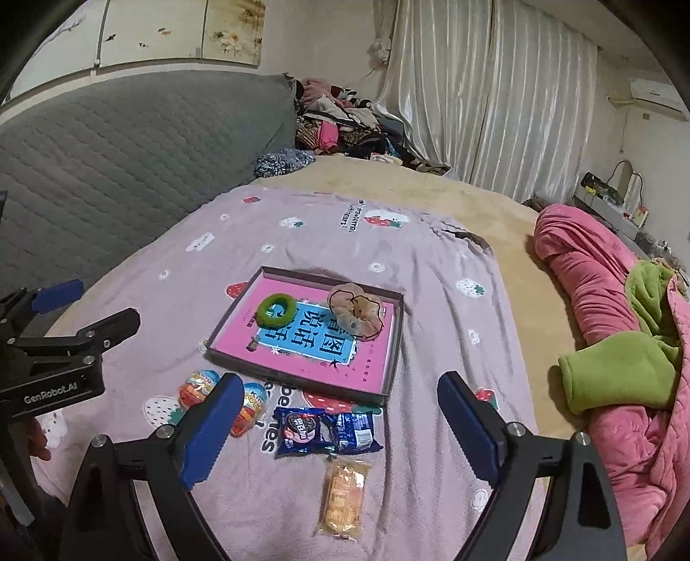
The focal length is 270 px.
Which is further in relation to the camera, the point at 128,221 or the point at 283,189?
the point at 283,189

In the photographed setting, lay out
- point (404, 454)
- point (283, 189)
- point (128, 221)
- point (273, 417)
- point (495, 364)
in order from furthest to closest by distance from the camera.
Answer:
point (283, 189)
point (128, 221)
point (495, 364)
point (273, 417)
point (404, 454)

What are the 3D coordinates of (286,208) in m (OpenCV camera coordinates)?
(-0.183, -0.303, 0.809)

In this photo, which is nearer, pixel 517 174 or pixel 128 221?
pixel 128 221

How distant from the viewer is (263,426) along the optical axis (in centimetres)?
32.9

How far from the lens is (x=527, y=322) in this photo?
1.696 feet

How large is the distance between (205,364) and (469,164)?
2.698 m

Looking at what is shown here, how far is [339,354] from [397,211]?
0.632 metres

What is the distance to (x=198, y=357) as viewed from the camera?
15.71 inches

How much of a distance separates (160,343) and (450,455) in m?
0.511

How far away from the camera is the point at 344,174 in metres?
1.231

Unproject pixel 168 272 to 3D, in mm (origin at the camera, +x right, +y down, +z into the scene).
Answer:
(-422, -70, 542)

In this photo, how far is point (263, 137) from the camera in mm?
1179

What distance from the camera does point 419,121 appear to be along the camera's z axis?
1971mm

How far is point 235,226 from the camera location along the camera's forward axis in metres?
0.708

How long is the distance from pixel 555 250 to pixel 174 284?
1.089m

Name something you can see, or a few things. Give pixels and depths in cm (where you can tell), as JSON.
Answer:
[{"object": "green ring", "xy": [277, 310]}, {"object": "orange biscuit pack", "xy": [343, 495], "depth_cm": 24.0}, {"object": "beige scrunchie", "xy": [356, 314], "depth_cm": 47.1}, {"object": "shallow box", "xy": [393, 341], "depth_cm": 45.7}, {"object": "dark blue snack packet", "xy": [302, 431], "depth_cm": 30.5}]

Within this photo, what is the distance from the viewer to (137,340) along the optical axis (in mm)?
391
